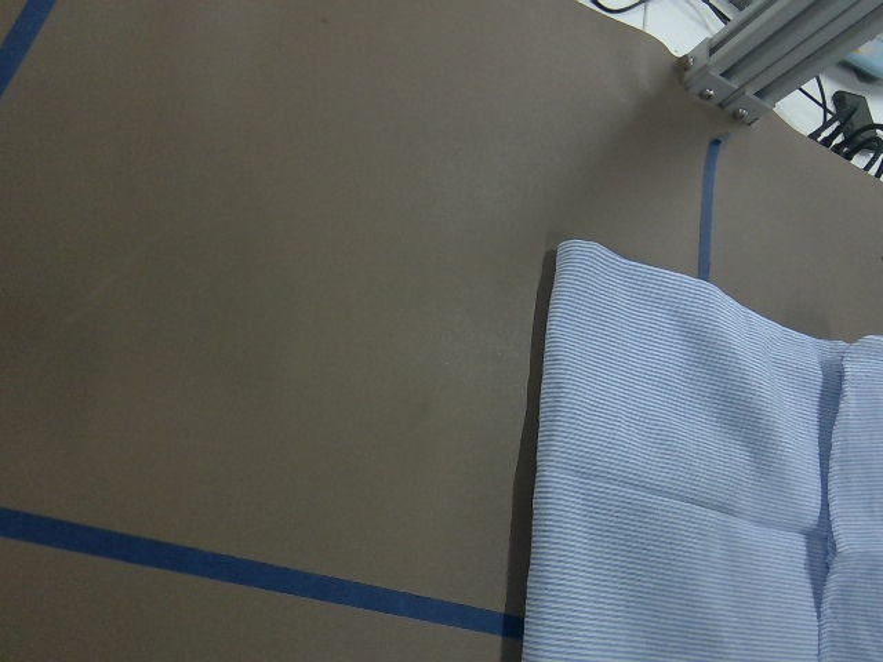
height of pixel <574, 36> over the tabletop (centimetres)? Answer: 0.0cm
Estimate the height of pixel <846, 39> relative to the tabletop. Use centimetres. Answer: 9.1cm
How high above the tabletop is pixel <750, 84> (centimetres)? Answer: 3.1cm
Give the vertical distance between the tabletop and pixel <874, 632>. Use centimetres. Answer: 2.3cm
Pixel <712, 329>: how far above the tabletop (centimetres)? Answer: 1.7cm
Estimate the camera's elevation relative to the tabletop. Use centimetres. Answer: 29.0cm
